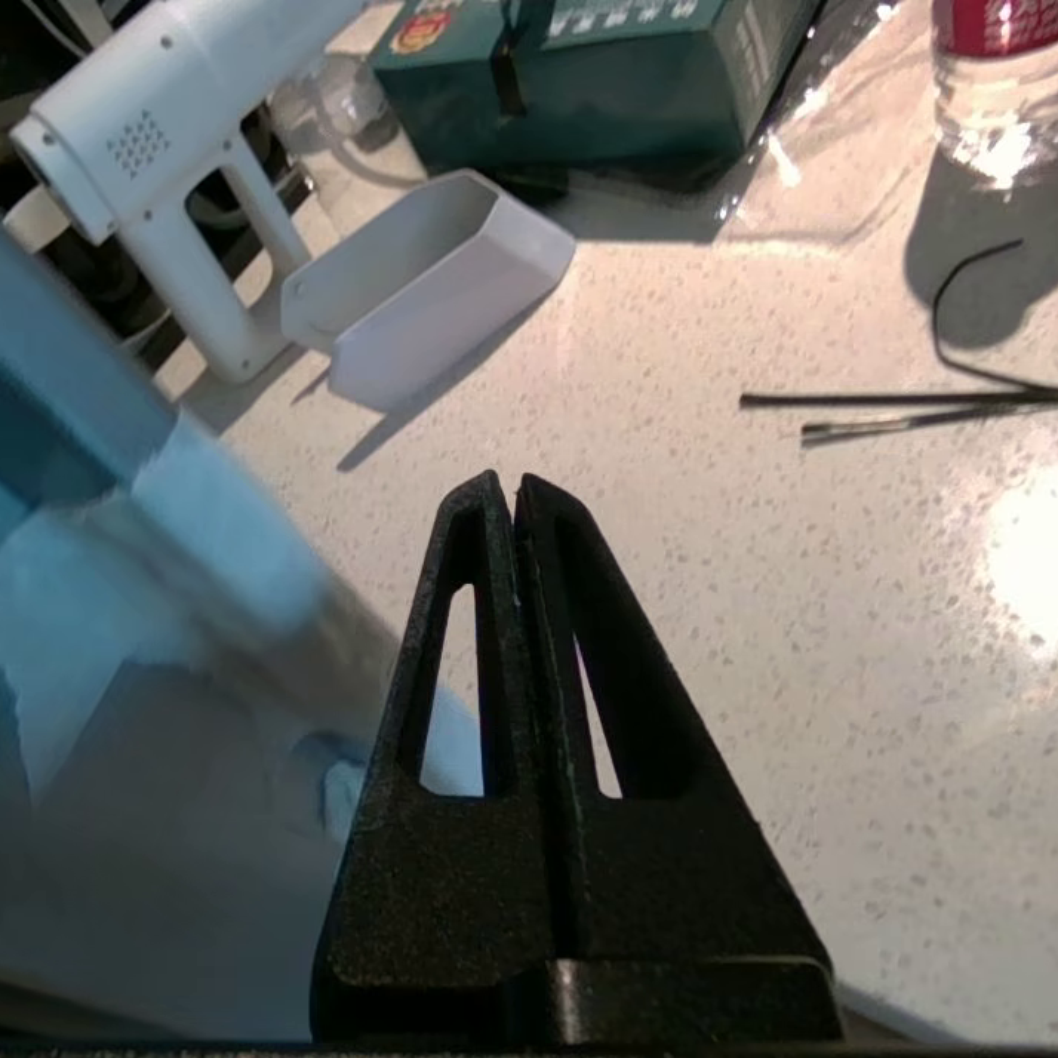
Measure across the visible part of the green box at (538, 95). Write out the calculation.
True span ≈ 23.7 cm
Edge pixels: (386, 95), (772, 95)
Span in pixels = 772 - 386 = 386 px
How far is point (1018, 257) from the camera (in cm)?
41.5
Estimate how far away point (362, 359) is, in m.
0.514
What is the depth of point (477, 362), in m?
0.531
